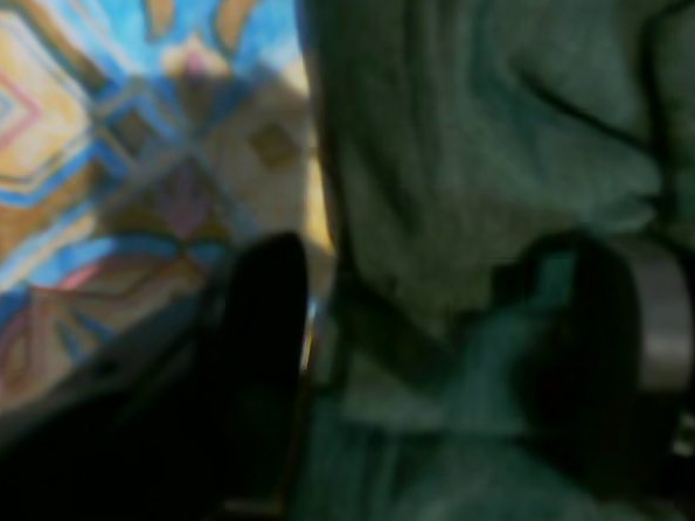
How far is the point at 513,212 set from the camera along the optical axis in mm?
107

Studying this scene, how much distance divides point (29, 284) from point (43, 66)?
4.5 centimetres

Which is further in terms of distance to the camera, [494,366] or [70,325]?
[70,325]

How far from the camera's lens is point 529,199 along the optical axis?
0.349ft

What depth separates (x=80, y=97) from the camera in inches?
5.31

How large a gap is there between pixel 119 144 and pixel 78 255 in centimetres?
2.6

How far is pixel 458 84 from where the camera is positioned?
106mm

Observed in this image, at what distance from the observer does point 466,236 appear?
0.363 ft

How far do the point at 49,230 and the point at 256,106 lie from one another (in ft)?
0.164

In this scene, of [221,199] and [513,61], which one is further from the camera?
[221,199]

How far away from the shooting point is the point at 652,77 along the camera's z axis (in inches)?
4.40

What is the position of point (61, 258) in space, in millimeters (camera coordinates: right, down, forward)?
(-58, 0, 145)

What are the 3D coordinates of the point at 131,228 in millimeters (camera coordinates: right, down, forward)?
(-43, -6, 142)

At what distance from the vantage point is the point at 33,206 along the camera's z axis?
0.465 feet

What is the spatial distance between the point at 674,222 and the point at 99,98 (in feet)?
0.362

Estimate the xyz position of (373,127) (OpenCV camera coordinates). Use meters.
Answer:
(0.005, -0.023, 0.112)

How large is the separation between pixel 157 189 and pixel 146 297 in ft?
0.079

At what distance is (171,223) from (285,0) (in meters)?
0.050

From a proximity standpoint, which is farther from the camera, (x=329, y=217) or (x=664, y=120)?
(x=329, y=217)

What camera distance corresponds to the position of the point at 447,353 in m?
0.119

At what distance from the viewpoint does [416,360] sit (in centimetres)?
11.9
